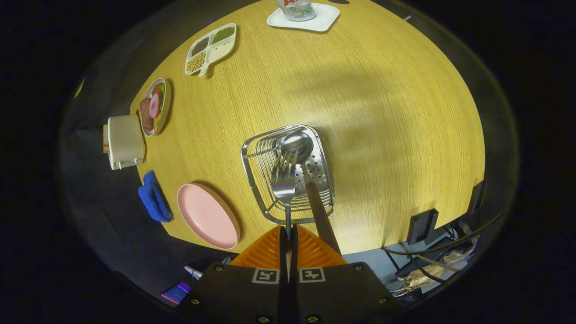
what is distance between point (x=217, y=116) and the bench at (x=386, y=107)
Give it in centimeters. 28.2 centimeters
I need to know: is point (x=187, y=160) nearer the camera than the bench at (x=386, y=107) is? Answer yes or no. no
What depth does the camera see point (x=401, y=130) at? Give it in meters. 0.166 meters
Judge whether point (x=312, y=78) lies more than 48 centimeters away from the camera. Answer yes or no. no
